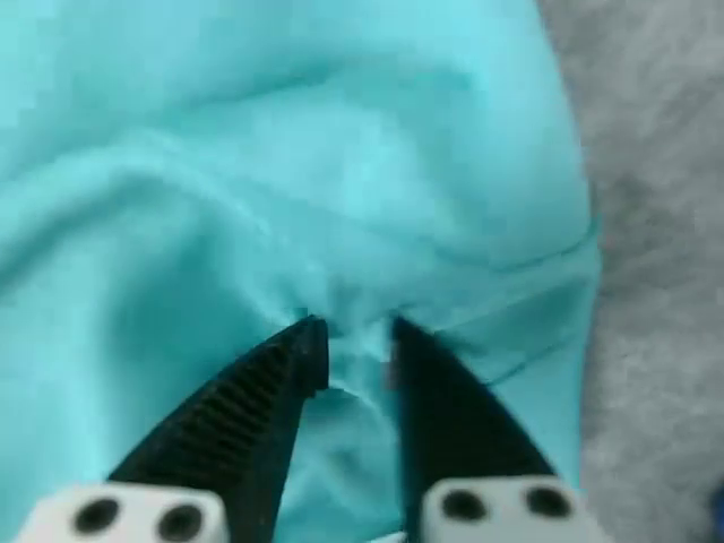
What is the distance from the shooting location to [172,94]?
104mm

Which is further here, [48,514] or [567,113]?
[567,113]

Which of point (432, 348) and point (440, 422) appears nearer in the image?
point (440, 422)

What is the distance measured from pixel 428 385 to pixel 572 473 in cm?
7.8

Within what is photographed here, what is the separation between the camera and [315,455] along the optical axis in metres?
0.149

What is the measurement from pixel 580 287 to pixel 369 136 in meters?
0.059

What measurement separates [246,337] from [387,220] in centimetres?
5.0

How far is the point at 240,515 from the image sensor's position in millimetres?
79

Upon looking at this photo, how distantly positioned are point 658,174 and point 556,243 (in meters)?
0.025

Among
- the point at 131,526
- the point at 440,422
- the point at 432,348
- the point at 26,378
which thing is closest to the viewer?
the point at 131,526

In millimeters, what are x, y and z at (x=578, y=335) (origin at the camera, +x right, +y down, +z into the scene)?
(54, 17, 125)

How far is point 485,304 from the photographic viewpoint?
122mm

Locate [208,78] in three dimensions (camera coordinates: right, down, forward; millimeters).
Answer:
(-29, -37, 102)

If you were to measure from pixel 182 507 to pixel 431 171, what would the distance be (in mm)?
76

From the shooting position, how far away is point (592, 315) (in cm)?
12.5

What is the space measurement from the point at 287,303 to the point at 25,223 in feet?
0.205

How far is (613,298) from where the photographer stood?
0.405 feet

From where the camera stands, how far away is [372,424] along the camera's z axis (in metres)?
0.144

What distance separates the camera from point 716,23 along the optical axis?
93mm

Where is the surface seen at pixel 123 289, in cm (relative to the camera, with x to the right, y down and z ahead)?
(-5.6, 0.6, 12.5)

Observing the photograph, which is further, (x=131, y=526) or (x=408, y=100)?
(x=408, y=100)

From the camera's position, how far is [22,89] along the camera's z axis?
0.103 metres

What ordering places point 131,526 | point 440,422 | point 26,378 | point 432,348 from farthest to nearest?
point 26,378
point 432,348
point 440,422
point 131,526
